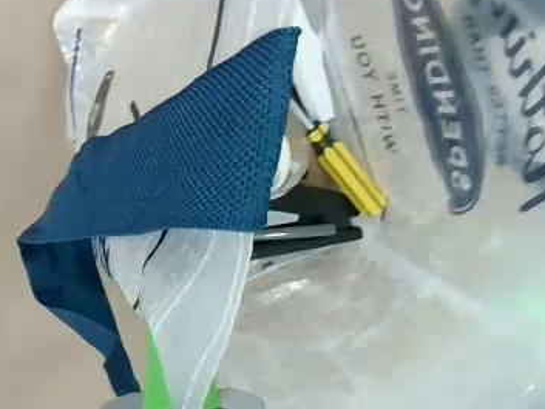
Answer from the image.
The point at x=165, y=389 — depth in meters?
0.120 m
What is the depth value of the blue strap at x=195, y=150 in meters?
0.108 m
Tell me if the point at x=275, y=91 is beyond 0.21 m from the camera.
No
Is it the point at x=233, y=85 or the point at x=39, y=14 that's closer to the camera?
The point at x=233, y=85
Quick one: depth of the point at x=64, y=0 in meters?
0.346 m
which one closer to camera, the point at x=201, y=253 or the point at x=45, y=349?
The point at x=201, y=253
